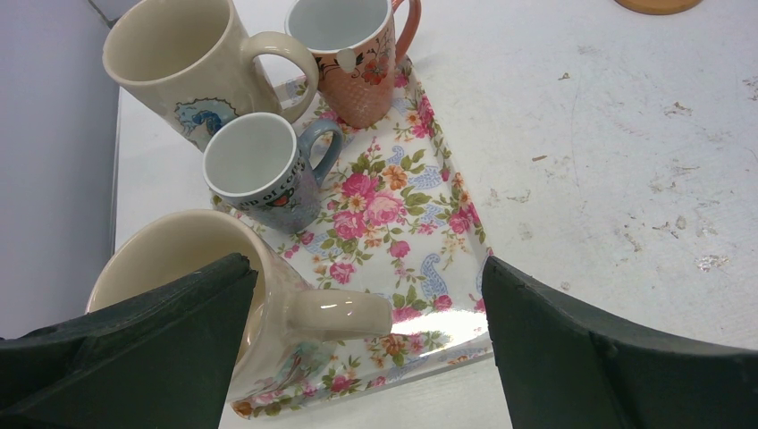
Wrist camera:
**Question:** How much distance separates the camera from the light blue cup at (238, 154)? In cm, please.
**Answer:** It's roughly 29 cm from the lens.

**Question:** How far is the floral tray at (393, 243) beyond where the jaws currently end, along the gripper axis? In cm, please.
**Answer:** Around 10 cm to go.

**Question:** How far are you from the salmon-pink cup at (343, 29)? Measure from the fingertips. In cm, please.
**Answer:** 24 cm away.

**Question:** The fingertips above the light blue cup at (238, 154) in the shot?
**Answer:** No.

